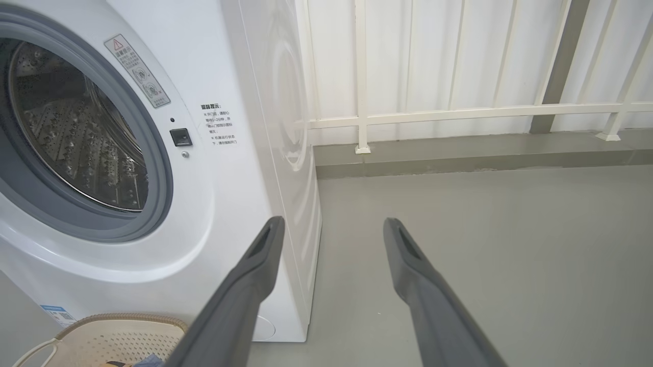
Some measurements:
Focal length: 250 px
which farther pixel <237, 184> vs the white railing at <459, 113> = white railing at <459, 113>
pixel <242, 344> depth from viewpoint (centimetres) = 6.3
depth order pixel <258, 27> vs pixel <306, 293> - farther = pixel <306, 293>
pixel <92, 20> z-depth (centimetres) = 24.2
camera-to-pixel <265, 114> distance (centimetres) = 32.1
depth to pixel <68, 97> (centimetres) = 49.5
